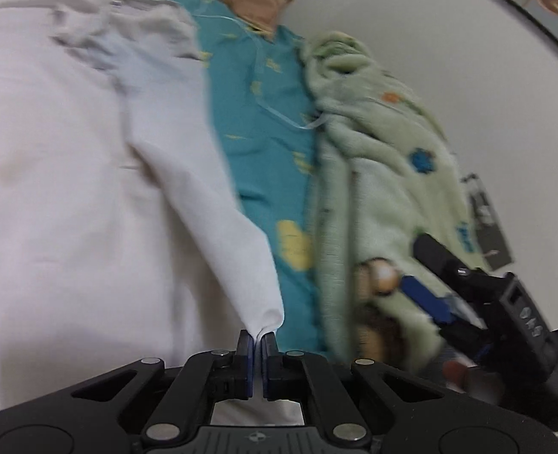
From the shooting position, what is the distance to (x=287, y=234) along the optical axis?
1.241ft

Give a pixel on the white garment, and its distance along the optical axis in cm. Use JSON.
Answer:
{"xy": [41, 187], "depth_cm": 16.4}

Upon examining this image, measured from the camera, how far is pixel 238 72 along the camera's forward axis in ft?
1.657

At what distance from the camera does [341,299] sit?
35.3 centimetres

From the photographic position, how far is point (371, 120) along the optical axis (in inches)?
20.26

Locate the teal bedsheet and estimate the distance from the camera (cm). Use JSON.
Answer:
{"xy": [263, 106], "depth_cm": 51.3}

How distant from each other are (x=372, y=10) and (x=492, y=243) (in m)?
1.037

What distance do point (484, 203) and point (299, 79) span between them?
21.61 inches

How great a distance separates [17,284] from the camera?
12.7 centimetres

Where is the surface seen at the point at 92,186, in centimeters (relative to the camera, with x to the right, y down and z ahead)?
(-12.3, -3.0, 18.6)

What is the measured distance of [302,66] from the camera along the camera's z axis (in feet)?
2.558

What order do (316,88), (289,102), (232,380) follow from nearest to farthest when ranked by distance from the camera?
(232,380) < (289,102) < (316,88)

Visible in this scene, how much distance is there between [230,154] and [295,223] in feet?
0.395

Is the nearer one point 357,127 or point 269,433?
point 269,433

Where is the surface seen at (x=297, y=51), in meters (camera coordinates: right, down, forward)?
(0.060, -0.506, 0.823)

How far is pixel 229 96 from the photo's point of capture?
43.6 centimetres

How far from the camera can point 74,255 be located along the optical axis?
0.511 ft

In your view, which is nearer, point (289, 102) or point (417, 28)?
point (289, 102)

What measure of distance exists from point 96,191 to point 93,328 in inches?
3.57
